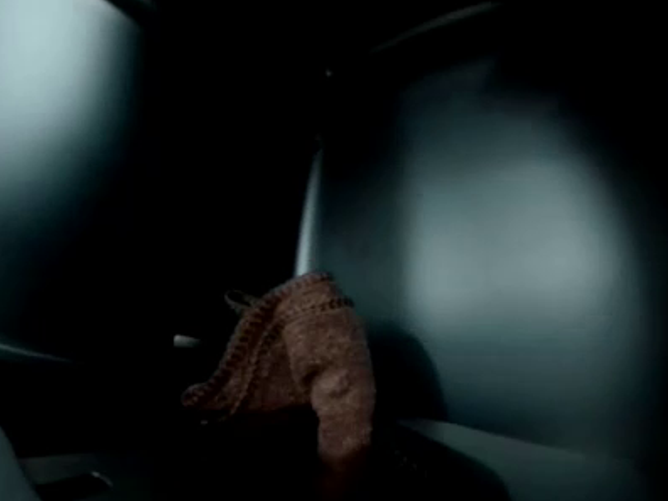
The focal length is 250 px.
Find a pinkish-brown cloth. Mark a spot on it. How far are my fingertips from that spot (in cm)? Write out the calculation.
Where the fingertips would meet: at (328, 404), depth ~ 10.7 cm
Pinkish-brown cloth: at (299, 350), depth ~ 9.9 cm
Ahead = object depth - fingertip depth = 9.9 - 10.7 = -0.8 cm
Right of the fingertips ~ -1.1 cm
Down from the fingertips ~ -2.7 cm
Distance = sqrt(ahead**2 + right**2 + down**2) = sqrt((-0.8)**2 + (-1.1)**2 + (-2.7)**2) = 3.0 cm
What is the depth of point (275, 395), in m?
0.10
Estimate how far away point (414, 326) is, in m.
0.13
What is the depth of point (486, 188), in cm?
13.2
